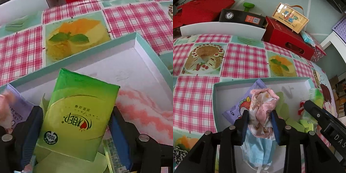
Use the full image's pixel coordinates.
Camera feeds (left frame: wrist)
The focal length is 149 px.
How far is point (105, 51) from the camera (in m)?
0.205
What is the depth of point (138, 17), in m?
0.243
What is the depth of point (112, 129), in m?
0.101
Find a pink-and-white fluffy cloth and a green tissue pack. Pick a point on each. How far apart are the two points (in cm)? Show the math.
Pink-and-white fluffy cloth: at (155, 122), depth ≈ 9.6 cm
Green tissue pack: at (78, 115), depth ≈ 9.8 cm
Offset in the image plane ≈ 6.0 cm
Depth offset = 9.8 - 9.6 = 0.2 cm
Total distance = sqrt(offset in the image plane^2 + depth offset^2) = sqrt(6.0^2 + 0.2^2) = 6.0 cm
